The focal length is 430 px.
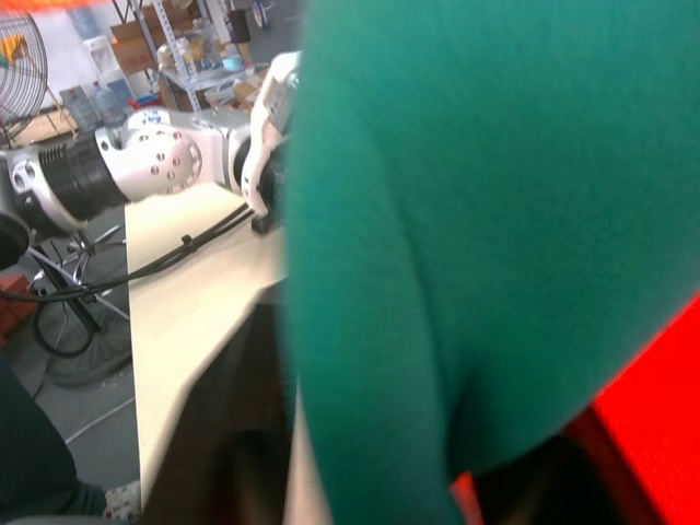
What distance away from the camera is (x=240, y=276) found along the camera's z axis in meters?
0.346

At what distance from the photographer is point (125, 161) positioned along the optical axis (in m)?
0.311

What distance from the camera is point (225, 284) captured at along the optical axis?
34.1 cm

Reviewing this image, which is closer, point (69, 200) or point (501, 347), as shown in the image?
point (501, 347)

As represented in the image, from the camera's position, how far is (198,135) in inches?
12.81

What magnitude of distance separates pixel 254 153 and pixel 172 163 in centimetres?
7.1

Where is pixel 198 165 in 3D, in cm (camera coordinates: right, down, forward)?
(-11.2, -7.4, 33.1)

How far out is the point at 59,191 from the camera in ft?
0.994

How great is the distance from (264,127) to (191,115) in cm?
8.8

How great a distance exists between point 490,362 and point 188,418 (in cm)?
4.3

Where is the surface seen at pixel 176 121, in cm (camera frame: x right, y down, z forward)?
(-12.9, -10.8, 33.0)

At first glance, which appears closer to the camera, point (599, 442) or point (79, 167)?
point (599, 442)

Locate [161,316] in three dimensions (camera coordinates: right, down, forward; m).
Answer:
(-0.139, 0.042, 0.326)

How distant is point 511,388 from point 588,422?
0.040 ft

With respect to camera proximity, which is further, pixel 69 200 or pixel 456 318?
pixel 69 200

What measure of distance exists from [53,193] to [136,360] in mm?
133

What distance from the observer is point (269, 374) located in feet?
0.213

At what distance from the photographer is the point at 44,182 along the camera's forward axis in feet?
0.980

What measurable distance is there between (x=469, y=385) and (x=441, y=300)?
0.043 ft

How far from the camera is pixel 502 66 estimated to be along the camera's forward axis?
0.049 m

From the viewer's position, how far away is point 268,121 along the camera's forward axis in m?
0.287
